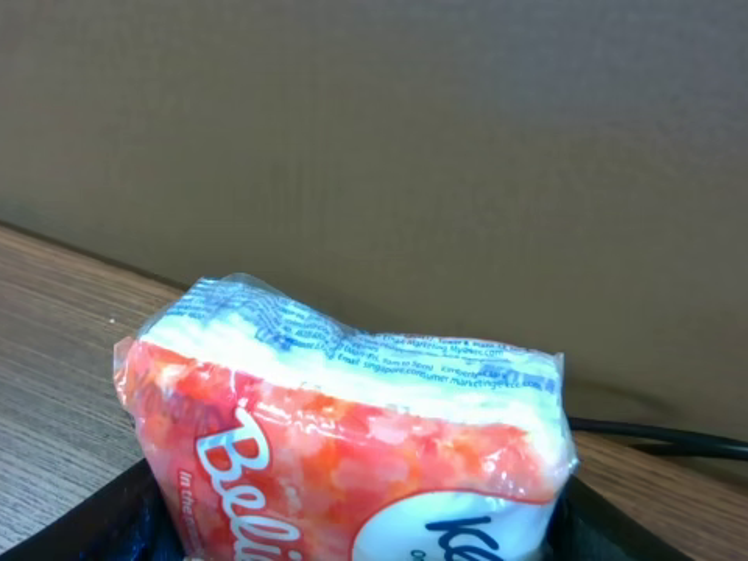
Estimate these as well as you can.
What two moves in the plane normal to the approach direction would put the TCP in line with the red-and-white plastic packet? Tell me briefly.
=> 0.0 inches right and 1.0 inches up, then it's aligned.
